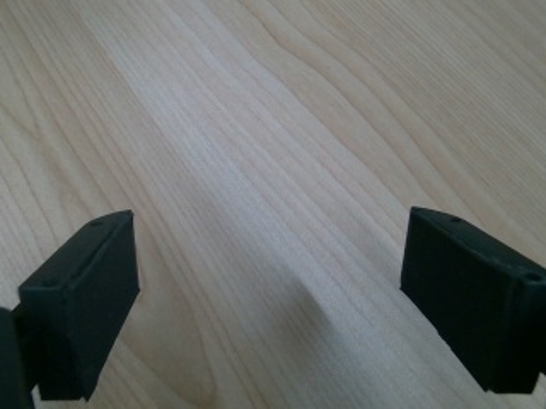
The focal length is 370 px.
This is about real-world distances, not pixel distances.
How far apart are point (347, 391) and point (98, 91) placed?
0.14 meters

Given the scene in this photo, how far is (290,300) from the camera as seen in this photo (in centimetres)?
12.4

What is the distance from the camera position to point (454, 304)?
0.08 meters

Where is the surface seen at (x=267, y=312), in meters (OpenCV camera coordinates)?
(-0.002, 0.035, 0.120)

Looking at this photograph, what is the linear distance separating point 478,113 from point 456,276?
132mm

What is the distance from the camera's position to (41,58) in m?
0.13

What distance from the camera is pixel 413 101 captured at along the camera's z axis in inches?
6.88

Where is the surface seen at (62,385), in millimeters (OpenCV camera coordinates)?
(-37, 32, 61)

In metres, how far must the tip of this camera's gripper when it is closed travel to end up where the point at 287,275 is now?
0.02

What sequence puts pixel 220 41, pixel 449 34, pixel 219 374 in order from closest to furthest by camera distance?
1. pixel 219 374
2. pixel 220 41
3. pixel 449 34

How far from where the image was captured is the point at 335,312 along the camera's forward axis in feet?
0.41

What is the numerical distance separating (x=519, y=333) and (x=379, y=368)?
6.4 cm

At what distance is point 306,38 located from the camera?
17.3cm

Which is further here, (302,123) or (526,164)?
(526,164)

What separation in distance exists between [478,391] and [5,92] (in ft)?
0.63

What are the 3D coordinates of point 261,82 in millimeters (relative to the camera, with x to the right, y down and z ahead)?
(-5, -51, 155)

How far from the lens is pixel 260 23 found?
0.555 feet

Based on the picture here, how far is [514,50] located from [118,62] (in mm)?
204

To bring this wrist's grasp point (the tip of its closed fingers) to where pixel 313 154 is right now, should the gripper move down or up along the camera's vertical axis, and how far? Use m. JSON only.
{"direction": "up", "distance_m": 0.026}

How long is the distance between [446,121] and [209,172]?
0.370 feet

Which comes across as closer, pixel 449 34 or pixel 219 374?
pixel 219 374

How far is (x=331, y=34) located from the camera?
0.586ft

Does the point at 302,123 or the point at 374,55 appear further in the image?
the point at 374,55

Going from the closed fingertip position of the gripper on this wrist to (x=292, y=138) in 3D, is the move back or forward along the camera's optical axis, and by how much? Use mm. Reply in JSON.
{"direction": "forward", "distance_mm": 36}

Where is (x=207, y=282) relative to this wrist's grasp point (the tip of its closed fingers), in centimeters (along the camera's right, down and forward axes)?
(-2.0, 1.9, 0.5)

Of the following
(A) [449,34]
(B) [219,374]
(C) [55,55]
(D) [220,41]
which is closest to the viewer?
(B) [219,374]

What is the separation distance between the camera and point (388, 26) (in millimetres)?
191
